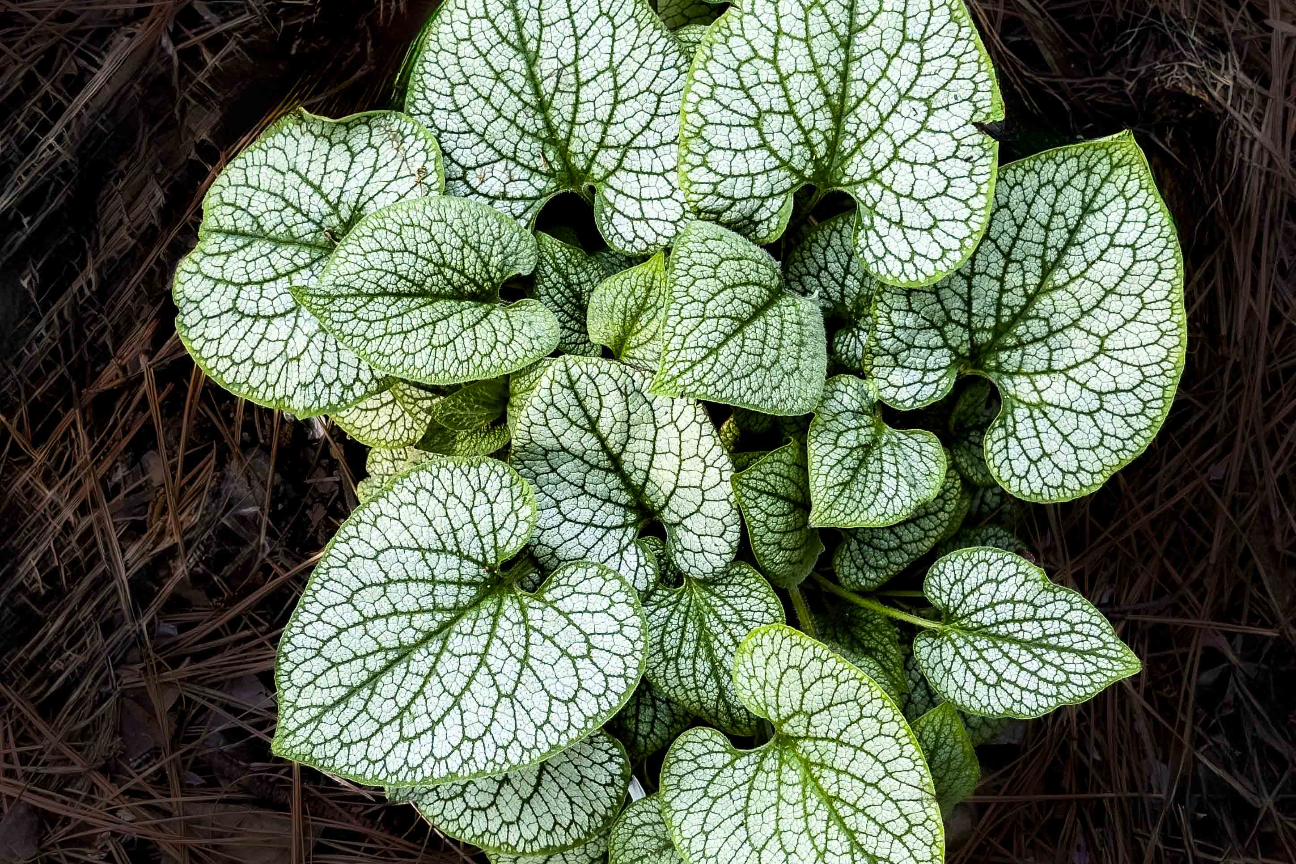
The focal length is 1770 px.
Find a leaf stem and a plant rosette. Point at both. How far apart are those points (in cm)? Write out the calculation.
Leaf stem: pixel (877, 605), depth ≈ 61.8 cm
Plant rosette: pixel (685, 375), depth ≈ 52.9 cm
Offset across the image ≈ 10.4 cm
Depth offset = 61.8 - 52.9 = 8.9 cm
Distance = √(offset across the image² + depth offset²) = √(10.4² + 8.9²) = 13.7 cm
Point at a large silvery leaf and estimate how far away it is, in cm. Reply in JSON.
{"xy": [847, 103], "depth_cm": 54.2}
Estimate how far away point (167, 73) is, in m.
0.692
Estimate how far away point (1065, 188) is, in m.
0.553
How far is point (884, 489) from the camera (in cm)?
55.9
